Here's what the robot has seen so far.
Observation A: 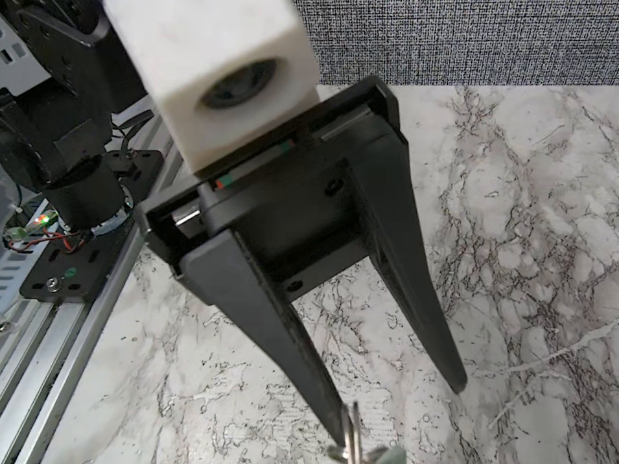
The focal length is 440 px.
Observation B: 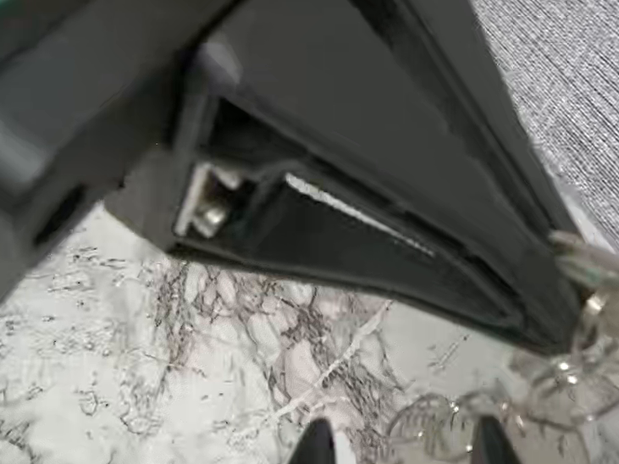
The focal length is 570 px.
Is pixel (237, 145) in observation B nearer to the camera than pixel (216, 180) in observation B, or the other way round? pixel (237, 145) in observation B
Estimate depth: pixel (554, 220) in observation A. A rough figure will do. about 42 cm
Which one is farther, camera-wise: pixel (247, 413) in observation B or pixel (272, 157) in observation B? pixel (247, 413) in observation B
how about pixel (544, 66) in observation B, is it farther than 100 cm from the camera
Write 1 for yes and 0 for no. 0
